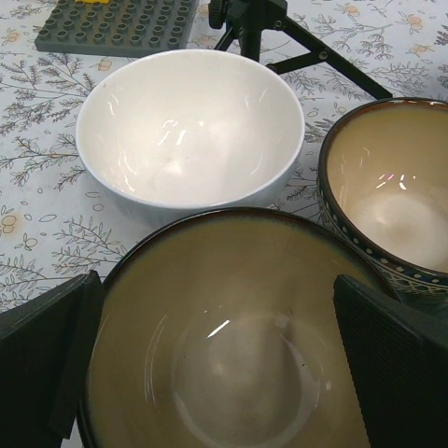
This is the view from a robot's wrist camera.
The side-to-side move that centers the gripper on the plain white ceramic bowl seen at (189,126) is 1.7 cm to the left.
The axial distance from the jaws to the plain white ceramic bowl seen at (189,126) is 12.6 cm.
